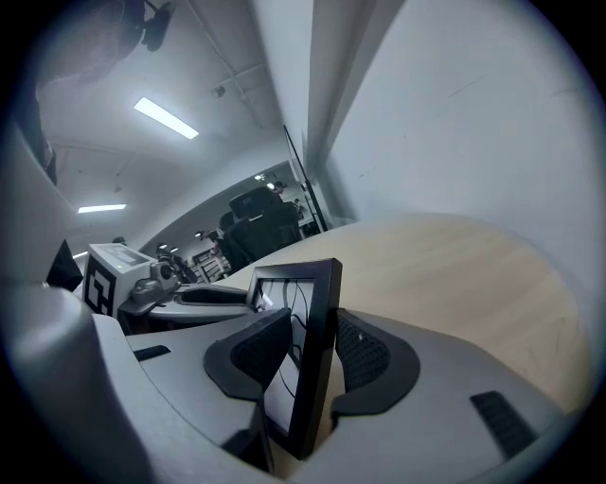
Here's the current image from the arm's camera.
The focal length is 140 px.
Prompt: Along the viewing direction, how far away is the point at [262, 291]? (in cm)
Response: Approx. 14.0cm.

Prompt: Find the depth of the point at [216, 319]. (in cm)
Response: Approx. 11.1cm.

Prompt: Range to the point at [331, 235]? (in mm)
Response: Approx. 673mm.

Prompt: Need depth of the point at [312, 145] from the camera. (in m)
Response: Approx. 1.221m.

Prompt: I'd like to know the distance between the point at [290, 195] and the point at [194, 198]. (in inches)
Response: Approx. 100.7in.

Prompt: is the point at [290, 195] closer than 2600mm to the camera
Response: No.

